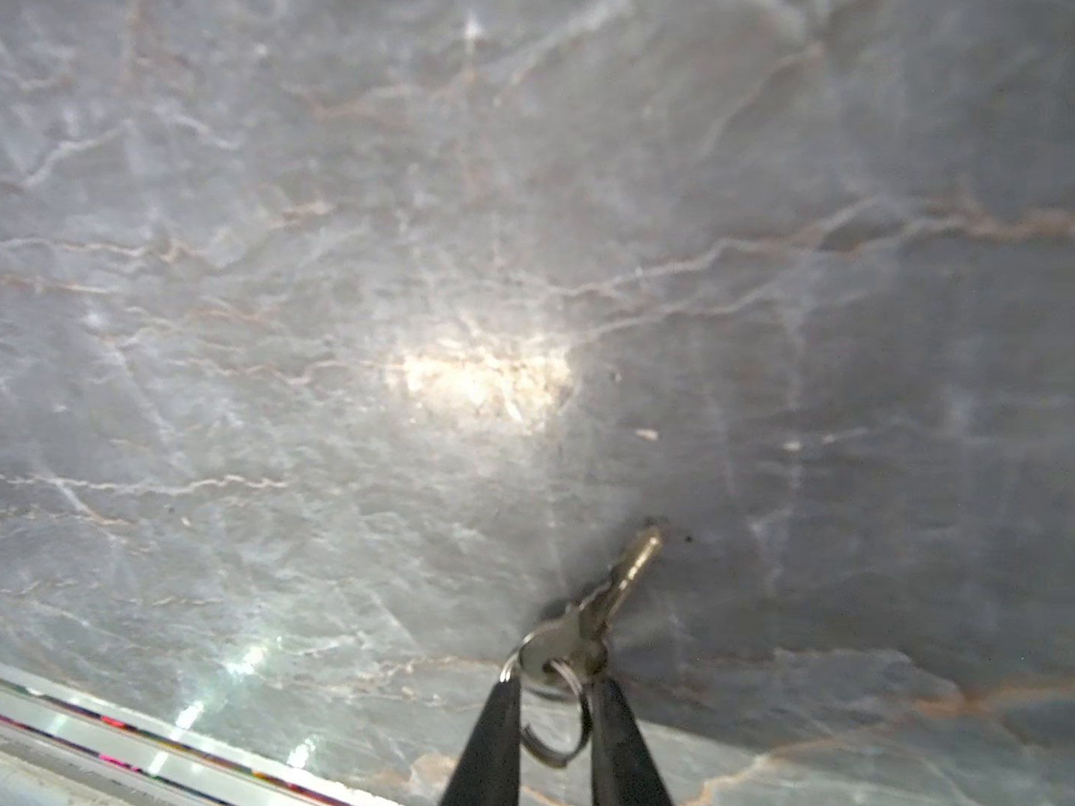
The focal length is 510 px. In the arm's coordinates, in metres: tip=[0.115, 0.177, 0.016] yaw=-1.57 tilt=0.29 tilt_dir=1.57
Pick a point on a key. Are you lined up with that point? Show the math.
Key: at (606, 603)
Spot straight below the gripper: (556, 684)
Error right in the image ≈ 0.009 m
Error up in the image ≈ 0.022 m
Image right, in the arm's axes = (cos(yaw), sin(yaw)) = (cos(-1.57), sin(-1.57)) = (0.001, -1.000)
Image up, in the arm's axes = (-sin(yaw), cos(yaw)) = (1.000, 0.001)
Move = error right × image right + error up × image up = 0.009 × (0.001, -1.000) + 0.022 × (1.000, 0.001) = (0.022, -0.009) m
Goal = tip + move = (0.115, 0.177) + (0.022, -0.009) = (0.137, 0.168) m
Distance to move = √(0.022² + (-0.009)²) = 0.024 m
Lined up (within 0.02 m)? 0.024 ≥ 0.02, so no
